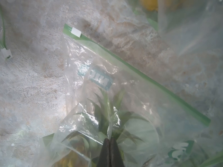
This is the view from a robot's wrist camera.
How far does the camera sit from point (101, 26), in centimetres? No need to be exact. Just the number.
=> 17
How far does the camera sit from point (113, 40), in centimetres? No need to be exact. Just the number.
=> 17
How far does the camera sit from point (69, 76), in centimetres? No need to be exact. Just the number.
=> 19
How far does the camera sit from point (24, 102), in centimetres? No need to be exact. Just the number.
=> 20
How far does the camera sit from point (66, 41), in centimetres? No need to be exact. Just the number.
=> 18
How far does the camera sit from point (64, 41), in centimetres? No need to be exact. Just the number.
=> 18
